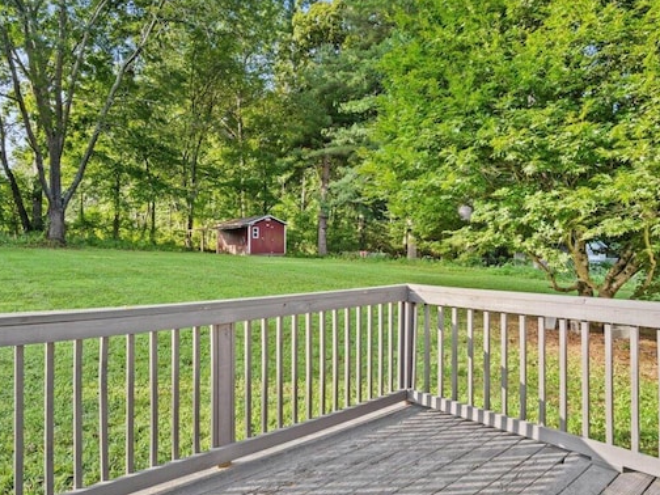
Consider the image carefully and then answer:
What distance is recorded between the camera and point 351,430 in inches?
109

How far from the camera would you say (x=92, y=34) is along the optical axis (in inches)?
650

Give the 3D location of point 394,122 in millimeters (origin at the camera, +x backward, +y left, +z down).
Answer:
(-5186, -730, -1425)

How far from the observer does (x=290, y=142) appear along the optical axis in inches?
840

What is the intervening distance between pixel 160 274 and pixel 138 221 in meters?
19.5

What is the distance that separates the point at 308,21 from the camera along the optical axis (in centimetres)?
2207

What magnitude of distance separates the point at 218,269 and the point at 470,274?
25.5ft

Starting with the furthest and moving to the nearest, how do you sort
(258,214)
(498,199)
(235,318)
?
(258,214), (498,199), (235,318)

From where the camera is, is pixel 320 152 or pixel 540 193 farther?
pixel 320 152

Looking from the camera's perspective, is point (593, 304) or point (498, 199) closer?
point (593, 304)

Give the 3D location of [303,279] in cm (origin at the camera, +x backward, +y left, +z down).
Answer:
(-988, 61, 72)

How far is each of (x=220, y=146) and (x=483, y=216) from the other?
22644 mm

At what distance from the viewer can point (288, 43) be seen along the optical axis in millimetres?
22228

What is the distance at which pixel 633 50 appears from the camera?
13.9ft

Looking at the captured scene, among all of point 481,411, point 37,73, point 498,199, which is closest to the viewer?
point 481,411

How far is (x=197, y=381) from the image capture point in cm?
213

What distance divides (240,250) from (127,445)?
835 inches

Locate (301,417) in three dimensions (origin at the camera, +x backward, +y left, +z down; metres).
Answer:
(-3.68, 0.24, 1.42)

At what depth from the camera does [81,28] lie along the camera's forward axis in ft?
51.7

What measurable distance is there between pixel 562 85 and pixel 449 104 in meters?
1.04

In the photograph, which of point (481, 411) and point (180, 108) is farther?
point (180, 108)

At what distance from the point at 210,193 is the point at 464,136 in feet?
73.6

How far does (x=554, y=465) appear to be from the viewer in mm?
2363
